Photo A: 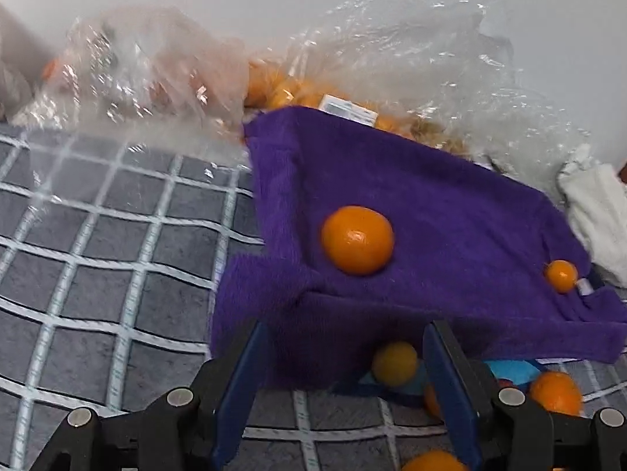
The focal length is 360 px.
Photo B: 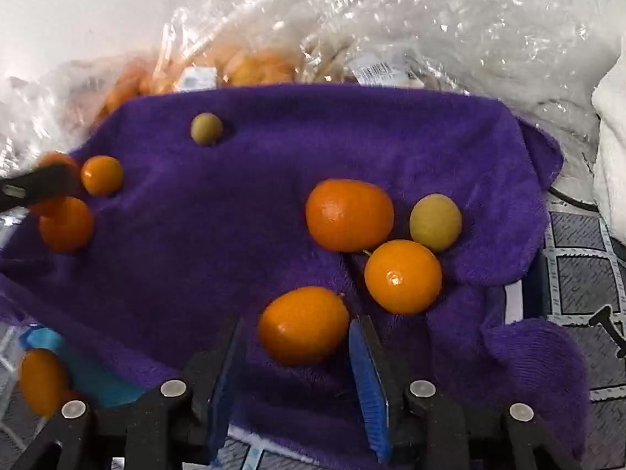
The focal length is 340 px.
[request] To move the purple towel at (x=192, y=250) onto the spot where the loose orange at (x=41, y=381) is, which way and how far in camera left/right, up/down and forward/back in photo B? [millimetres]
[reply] 76 mm left, 70 mm down, 59 mm back
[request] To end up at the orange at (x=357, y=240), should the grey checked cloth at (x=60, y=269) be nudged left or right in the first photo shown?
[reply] right
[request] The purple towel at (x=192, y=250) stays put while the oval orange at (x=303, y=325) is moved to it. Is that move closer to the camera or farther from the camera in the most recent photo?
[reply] farther
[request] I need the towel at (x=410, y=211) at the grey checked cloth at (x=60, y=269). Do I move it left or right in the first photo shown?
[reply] left
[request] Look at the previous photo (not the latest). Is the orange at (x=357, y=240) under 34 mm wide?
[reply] no
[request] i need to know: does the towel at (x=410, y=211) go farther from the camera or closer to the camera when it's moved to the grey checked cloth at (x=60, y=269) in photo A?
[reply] closer
